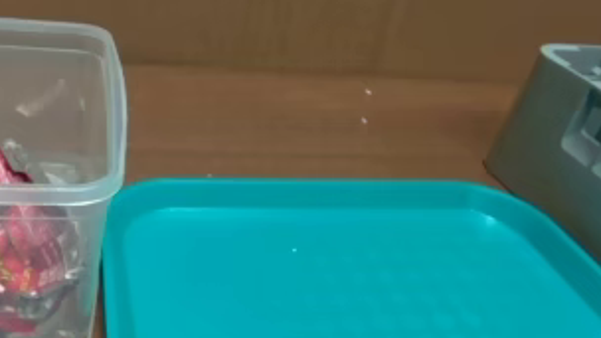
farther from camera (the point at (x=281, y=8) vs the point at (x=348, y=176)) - the point at (x=281, y=8)
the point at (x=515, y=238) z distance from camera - 47.4 cm
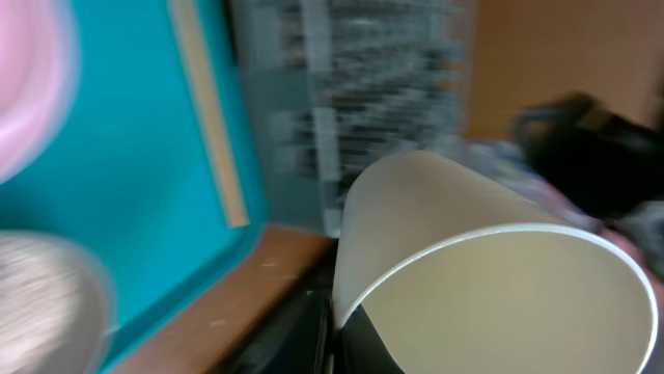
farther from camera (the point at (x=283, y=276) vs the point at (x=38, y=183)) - the point at (x=283, y=276)
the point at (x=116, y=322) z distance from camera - 26.1 cm
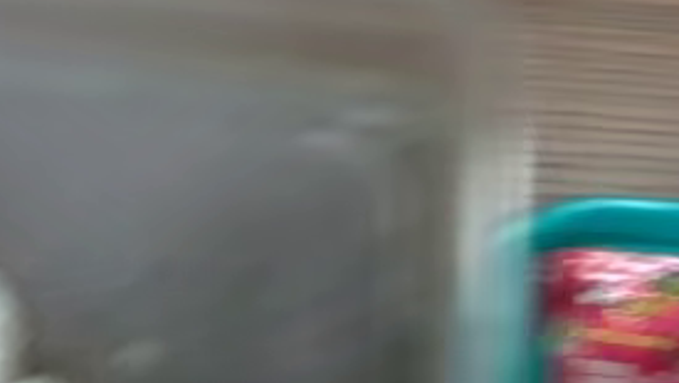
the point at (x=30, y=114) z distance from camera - 26.8 cm
